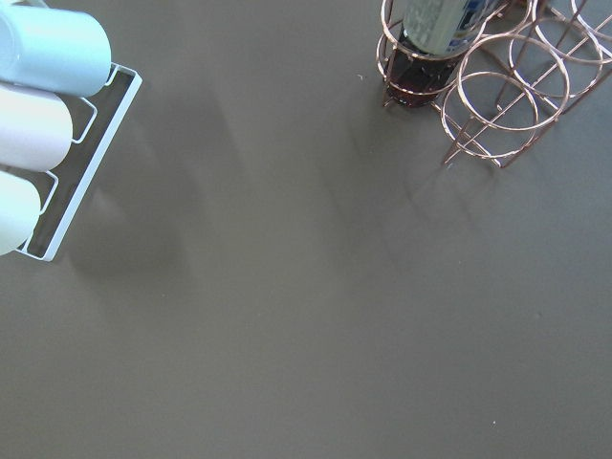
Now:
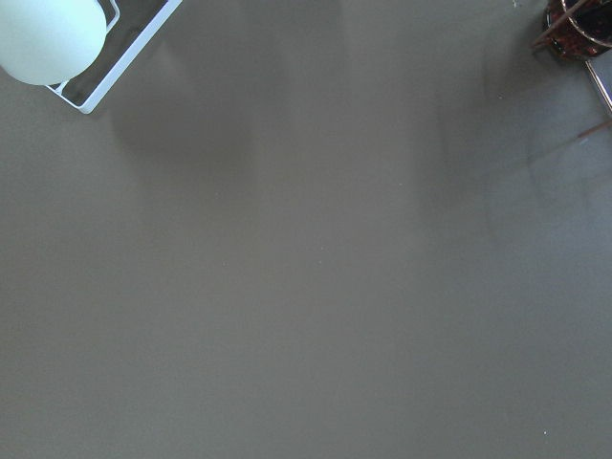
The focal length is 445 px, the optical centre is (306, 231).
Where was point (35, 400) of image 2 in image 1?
out of view
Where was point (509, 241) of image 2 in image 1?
[412, 265]
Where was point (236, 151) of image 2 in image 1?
[172, 256]
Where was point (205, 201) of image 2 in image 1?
[156, 303]
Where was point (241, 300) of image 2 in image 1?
[204, 377]
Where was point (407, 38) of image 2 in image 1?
[284, 129]
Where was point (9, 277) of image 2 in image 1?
[14, 410]
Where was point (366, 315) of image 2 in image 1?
[310, 360]
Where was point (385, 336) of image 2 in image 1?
[331, 374]
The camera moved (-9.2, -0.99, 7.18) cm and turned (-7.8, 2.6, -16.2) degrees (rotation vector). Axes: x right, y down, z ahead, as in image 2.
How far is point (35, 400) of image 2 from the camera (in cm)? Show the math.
Same point in image 1: out of view, so can't triangulate
Depth by eye ≈ 35.7 cm
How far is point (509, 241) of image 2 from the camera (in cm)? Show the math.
Same point in image 1: (412, 265)
Lens distortion: small
Corrected for the turn = (412, 265) rotated by (7.8, -2.6, 16.2) degrees = (386, 230)
Shift in x = 386 - 509 = -123 px
Pixels from centre = 386 - 306 = 80 px
Depth = (focal length × move right - pixels from centre × move ahead) / shift = (445 × (-9.2) - 80 × 7.18) / (-123) = (-4094 - 574.4) / (-123) = -4668.4 / (-123) = 38.0 cm
